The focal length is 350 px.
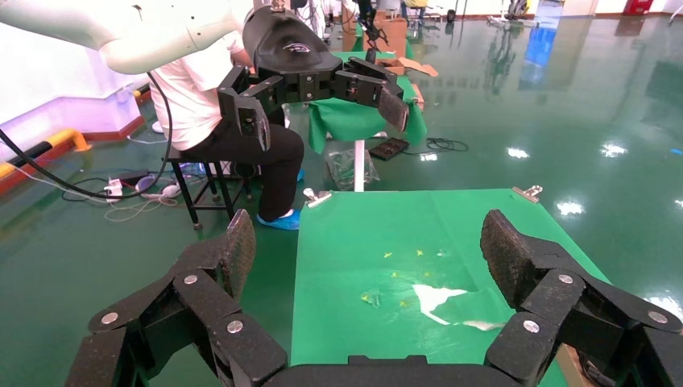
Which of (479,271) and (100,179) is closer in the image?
(479,271)

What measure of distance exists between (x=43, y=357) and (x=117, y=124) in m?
1.809

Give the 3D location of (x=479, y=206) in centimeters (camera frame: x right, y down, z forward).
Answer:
(33.2, 2.3, 85.8)

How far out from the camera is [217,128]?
1160 mm

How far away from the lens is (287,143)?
1303 mm

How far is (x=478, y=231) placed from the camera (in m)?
0.779

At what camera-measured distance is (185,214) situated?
188.5 centimetres

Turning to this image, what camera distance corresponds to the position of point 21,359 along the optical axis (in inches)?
47.88

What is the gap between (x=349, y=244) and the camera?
0.749m

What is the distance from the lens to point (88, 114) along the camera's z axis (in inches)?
97.18

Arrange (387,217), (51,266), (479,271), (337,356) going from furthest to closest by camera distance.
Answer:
1. (51,266)
2. (387,217)
3. (479,271)
4. (337,356)

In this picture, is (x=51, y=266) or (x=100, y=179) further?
(x=100, y=179)

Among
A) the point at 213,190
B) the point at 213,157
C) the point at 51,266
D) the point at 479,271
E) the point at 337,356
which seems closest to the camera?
the point at 337,356

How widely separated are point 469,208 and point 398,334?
408 millimetres

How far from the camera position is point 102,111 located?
2.467 m

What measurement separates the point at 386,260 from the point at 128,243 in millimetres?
1521

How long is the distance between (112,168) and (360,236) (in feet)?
7.073

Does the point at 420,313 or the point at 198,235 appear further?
the point at 198,235

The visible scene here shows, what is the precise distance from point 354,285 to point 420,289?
0.399ft

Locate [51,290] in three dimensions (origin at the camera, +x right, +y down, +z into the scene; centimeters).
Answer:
(-123.4, 39.3, 146.6)

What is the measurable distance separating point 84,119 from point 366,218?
2600 millimetres

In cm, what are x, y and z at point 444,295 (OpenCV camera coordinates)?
(18.1, 17.7, 63.3)

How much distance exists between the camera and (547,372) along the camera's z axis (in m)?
0.512
